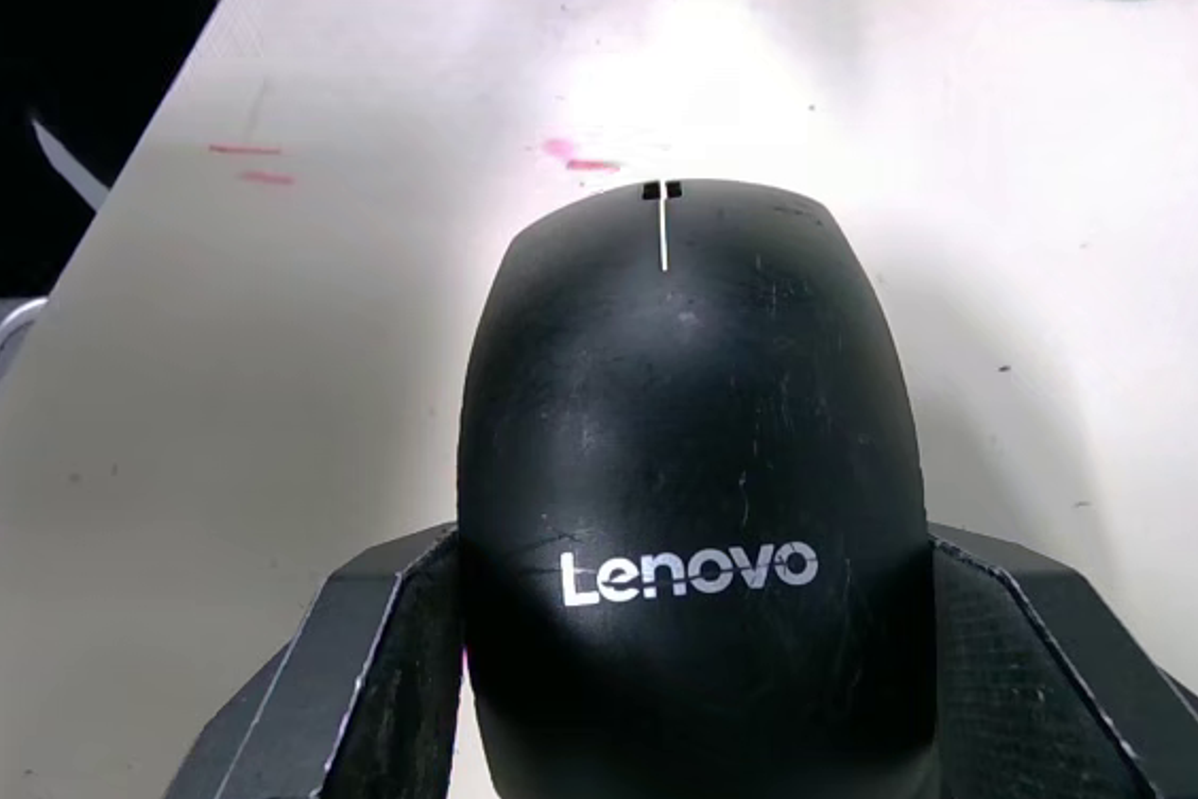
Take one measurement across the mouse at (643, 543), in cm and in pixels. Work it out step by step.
Actual size ≈ 5.2 cm
Edges: (461, 552), (926, 531)
Size in the image = √((926 - 461)² + (552 - 531)²) = 465 px
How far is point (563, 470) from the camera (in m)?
0.089
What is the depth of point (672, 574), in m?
0.083
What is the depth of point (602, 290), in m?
0.100
